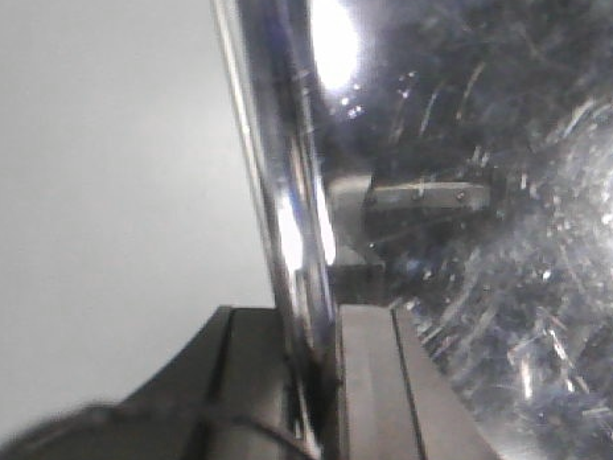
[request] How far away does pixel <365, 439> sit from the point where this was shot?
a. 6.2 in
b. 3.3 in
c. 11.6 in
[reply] b.
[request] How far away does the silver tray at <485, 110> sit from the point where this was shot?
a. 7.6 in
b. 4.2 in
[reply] a.
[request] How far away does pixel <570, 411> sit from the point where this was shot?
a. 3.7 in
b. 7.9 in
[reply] b.
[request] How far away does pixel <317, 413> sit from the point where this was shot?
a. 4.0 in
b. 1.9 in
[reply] a.
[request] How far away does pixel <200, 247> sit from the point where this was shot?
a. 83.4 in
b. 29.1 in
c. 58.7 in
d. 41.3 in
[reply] d.
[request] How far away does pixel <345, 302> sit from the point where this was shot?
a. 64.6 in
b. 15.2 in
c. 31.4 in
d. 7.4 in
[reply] d.
